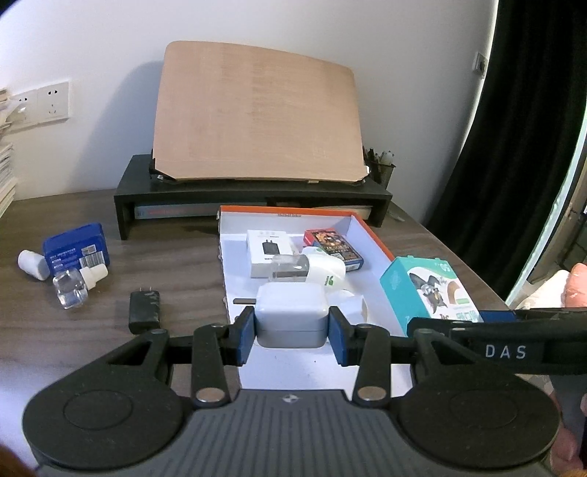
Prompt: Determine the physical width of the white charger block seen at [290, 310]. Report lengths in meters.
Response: 0.037 m

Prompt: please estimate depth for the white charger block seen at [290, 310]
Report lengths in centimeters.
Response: 13.7 cm

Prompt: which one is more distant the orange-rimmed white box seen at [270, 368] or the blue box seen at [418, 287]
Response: the orange-rimmed white box

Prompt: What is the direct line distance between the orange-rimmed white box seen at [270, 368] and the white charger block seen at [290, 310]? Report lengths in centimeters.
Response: 14.2 cm

